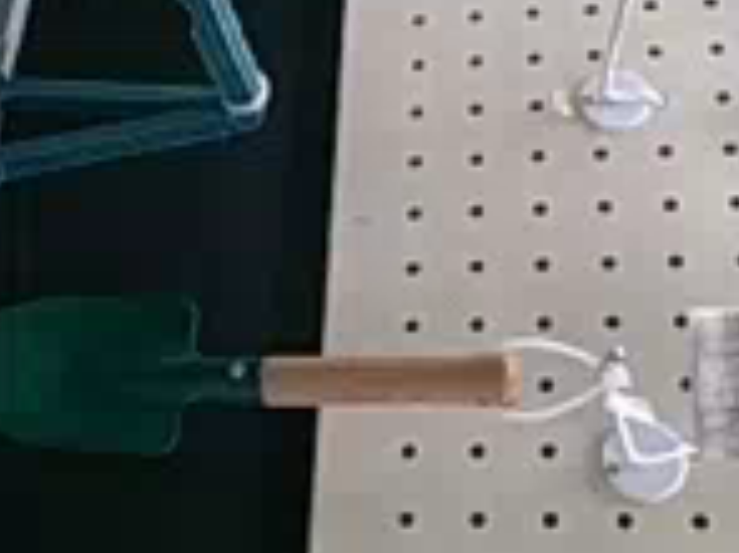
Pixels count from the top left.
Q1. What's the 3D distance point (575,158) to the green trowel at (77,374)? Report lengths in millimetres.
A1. About 255 millimeters.

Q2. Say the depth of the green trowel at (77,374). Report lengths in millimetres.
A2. Approximately 404 millimeters.

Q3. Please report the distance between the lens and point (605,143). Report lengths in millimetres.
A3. The depth is 523 millimeters.

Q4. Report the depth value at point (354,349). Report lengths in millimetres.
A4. The depth is 490 millimeters.

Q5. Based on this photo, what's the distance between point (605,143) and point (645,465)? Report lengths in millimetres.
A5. About 159 millimeters, straight-line.

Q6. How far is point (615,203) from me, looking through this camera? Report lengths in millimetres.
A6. Looks like 508 millimeters.

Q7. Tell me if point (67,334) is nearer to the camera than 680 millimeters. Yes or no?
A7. Yes

